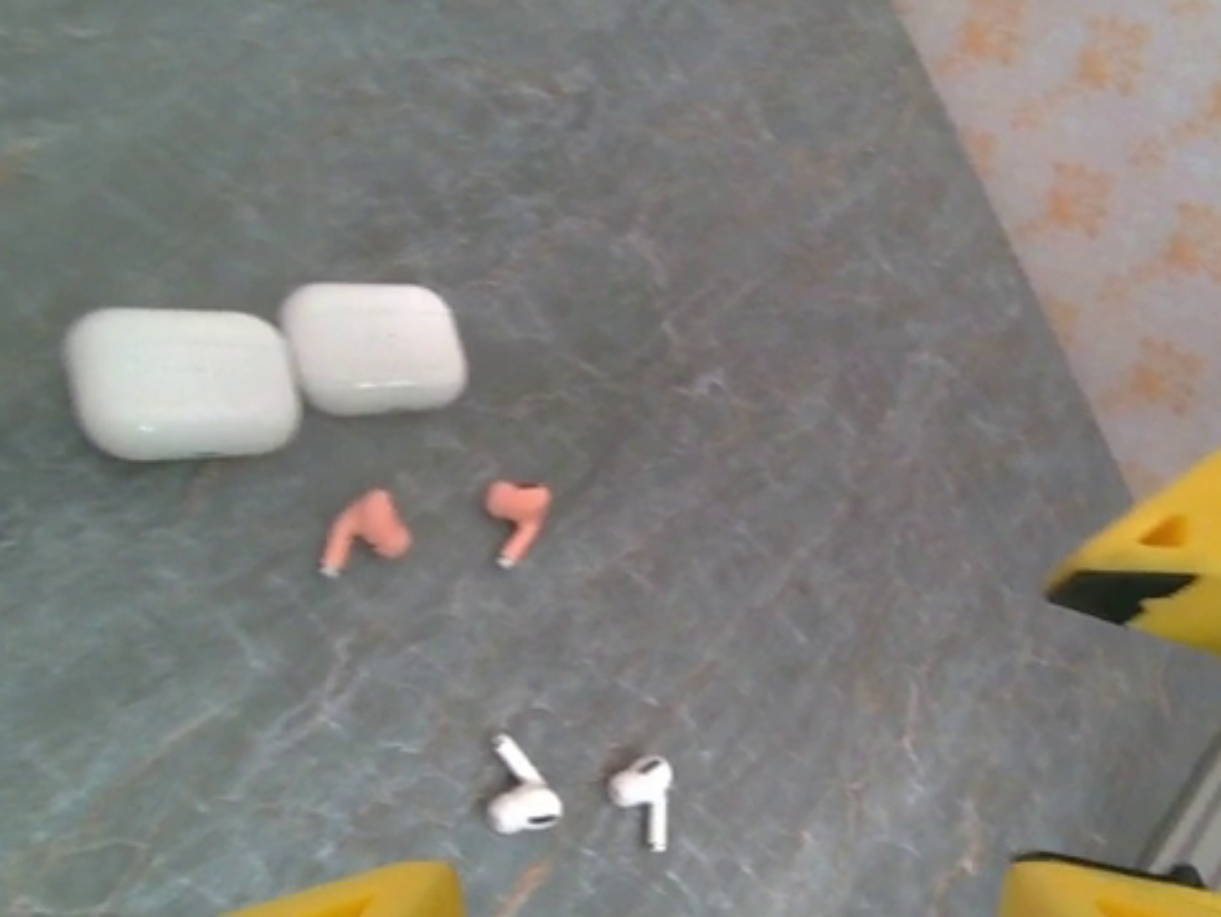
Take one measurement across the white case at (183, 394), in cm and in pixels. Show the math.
Physical size ≈ 4.4 cm
Edge pixels: (183, 310), (183, 458)
Apparent size = 458 − 310 = 148 px
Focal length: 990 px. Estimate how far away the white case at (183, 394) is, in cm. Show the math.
Distance = focal length × physical size ÷ apparent size = 990 × 4.4 ÷ 148 = 29.4 cm
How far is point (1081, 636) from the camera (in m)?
0.591
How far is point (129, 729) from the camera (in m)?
0.263
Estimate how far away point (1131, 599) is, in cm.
14.4
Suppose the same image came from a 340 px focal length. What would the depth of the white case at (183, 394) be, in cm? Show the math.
Distance = focal length × physical size ÷ apparent size = 340 × 4.4 ÷ 148 = 10.1 cm
